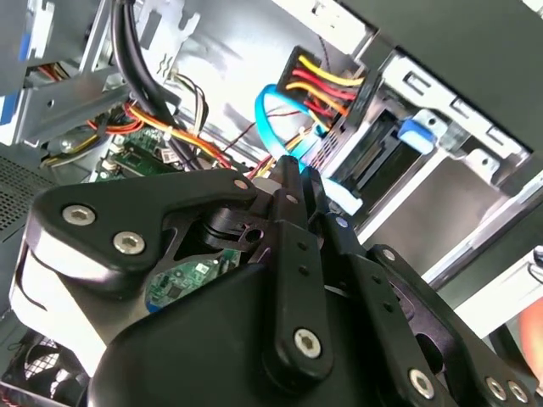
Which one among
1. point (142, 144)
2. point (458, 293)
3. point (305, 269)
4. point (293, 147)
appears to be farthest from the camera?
point (142, 144)

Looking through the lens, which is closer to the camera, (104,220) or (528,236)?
(104,220)

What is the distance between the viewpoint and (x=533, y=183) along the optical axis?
0.16m

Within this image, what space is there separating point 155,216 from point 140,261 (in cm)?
1.6

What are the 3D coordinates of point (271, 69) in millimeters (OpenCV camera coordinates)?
(0, -117, 295)

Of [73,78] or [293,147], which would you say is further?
[293,147]

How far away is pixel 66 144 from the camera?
1.085 ft

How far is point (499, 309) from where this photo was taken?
0.42m

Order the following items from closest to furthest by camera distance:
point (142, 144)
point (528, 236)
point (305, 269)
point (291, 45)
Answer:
point (305, 269)
point (528, 236)
point (291, 45)
point (142, 144)

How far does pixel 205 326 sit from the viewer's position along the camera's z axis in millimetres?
65

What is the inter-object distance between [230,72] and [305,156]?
0.12m

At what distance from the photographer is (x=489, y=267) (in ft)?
0.57

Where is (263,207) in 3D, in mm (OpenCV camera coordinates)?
(-3, 2, 119)

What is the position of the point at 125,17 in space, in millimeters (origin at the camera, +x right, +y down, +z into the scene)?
(-72, -91, 165)

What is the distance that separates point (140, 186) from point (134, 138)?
0.838 feet

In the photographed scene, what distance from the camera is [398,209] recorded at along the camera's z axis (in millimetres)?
290

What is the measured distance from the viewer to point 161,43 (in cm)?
23.7

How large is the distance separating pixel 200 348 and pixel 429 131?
0.476 ft

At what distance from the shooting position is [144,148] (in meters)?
0.32

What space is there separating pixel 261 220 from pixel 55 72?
9.84 inches

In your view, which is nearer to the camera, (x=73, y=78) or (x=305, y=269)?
(x=305, y=269)

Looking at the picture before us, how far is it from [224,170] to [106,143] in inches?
10.26

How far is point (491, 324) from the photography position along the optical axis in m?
0.43
